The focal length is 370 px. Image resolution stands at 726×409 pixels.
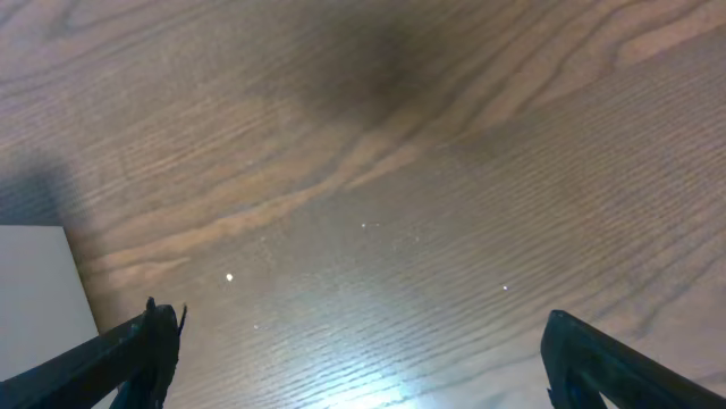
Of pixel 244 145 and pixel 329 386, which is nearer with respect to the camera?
pixel 329 386

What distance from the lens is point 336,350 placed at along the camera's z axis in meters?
0.279

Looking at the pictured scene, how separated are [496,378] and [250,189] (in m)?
0.235

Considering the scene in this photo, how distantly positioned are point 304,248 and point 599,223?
0.219 metres

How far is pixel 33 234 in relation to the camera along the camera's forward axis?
28.4 centimetres

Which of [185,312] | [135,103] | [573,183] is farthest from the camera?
[135,103]

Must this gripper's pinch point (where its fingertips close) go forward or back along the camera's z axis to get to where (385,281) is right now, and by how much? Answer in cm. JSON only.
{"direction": "forward", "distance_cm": 18.4}

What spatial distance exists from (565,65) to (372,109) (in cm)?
14.9

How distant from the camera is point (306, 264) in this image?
28.7 cm

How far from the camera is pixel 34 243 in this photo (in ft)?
0.923

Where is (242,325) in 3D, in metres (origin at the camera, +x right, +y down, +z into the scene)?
(-0.092, 0.097, 0.289)

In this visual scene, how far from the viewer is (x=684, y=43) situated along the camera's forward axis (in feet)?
0.875

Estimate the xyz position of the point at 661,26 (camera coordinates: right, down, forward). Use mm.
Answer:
(223, -130, 269)

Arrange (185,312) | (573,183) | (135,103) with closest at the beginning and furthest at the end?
(573,183), (185,312), (135,103)

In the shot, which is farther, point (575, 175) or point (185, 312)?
point (185, 312)

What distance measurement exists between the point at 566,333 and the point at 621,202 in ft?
0.751

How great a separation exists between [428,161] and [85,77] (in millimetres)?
311

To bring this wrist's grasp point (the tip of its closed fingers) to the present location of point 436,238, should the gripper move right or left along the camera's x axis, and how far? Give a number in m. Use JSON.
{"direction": "right", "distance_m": 0.058}

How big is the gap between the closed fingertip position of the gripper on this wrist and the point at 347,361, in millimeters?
201

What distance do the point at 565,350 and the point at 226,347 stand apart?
0.877 ft

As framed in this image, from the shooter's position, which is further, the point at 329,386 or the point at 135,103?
the point at 135,103

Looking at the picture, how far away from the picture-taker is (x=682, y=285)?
0.254m

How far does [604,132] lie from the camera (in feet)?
0.880

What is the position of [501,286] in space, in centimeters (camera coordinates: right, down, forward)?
(10.4, 6.1, 26.8)

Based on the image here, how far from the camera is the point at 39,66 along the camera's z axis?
0.332 meters

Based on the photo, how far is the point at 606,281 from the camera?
0.853 ft

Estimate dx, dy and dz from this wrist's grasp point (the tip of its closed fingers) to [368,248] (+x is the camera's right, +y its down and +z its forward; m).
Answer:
(0.007, 0.000, 0.188)
